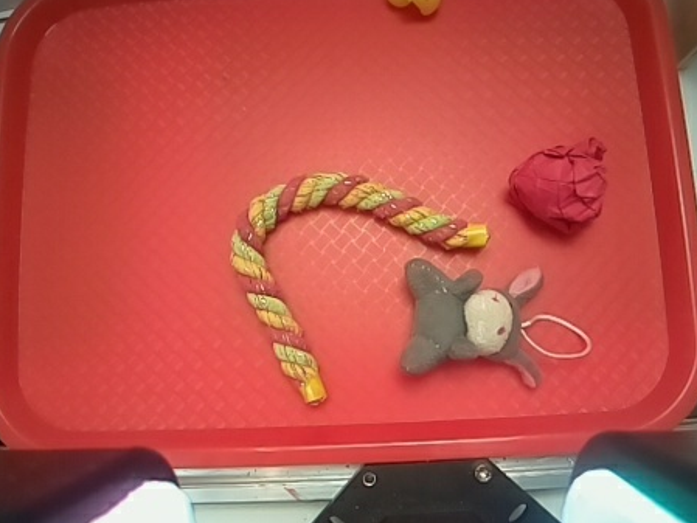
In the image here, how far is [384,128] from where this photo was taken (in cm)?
30.5

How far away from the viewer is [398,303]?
0.932 feet

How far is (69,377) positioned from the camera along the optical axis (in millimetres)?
287

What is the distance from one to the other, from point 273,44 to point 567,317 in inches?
9.29

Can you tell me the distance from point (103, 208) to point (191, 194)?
2.13 inches

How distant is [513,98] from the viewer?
1.000 feet

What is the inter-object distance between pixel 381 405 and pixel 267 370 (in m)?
0.066

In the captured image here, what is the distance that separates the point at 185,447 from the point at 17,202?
0.180 meters

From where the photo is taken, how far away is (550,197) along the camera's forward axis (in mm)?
261

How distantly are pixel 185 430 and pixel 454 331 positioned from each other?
157mm

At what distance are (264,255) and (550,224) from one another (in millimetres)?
158

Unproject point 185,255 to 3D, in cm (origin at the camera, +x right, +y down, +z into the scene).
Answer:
(-9.4, -0.4, 29.6)

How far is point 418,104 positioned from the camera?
1.004ft

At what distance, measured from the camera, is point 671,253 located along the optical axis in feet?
0.911

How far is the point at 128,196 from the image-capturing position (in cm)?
30.5

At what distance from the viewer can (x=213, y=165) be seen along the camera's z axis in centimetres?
30.5

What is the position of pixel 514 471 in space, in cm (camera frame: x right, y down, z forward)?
(9.1, 11.4, 27.0)

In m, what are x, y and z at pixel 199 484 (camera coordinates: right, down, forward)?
(-0.083, 0.124, 0.276)
